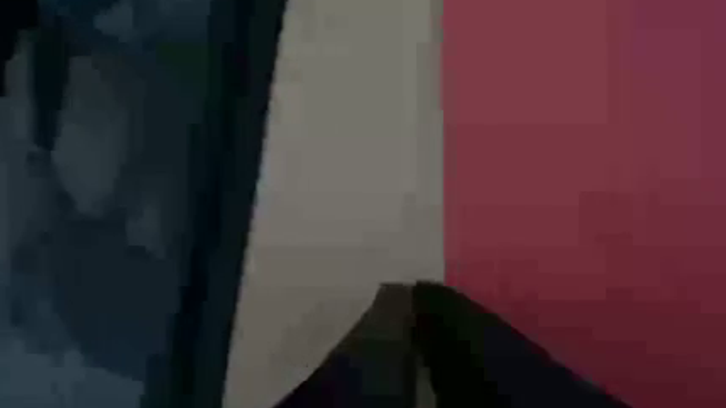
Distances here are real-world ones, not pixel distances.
A straight line from the spot at x=645, y=263 to the spot at x=447, y=104 would be 4.9 cm long.
Weighing the spot at x=376, y=308 against the spot at x=469, y=39 for camera distance, the nearer is the spot at x=376, y=308.
A string stretched from the spot at x=285, y=46 to the spot at x=469, y=39 would measure 4.1 cm.
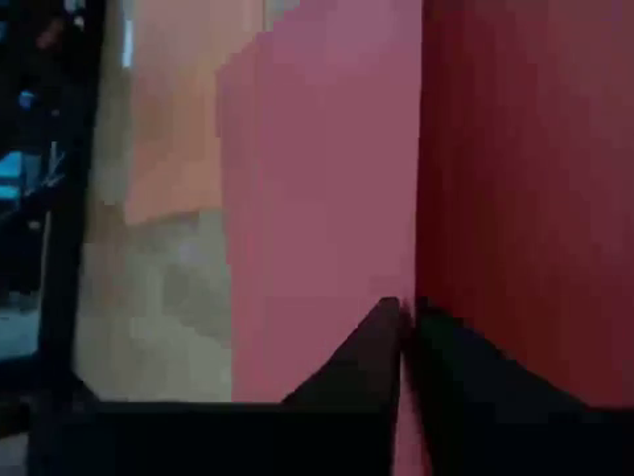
A straight line from the spot at x=40, y=328 to the spot at x=70, y=68 would be 30.2 cm long.
Weighing the spot at x=70, y=68 against the spot at x=136, y=295 for camera distance, the nearer is the spot at x=136, y=295.
A string stretched from the spot at x=71, y=225 to the spot at x=402, y=312 would measure 54.0 cm.
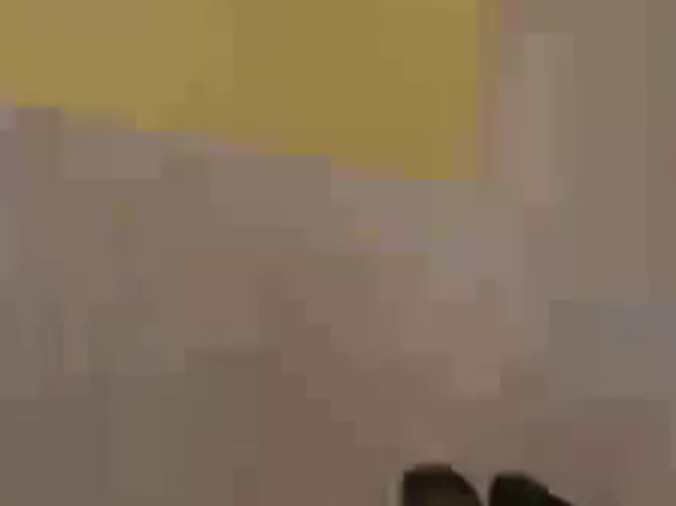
A straight line from the spot at x=625, y=249 to the spot at x=116, y=95 would be 9.4 cm long.
A string stretched from the spot at x=538, y=234 to the spot at x=368, y=86 would measure 4.0 cm.
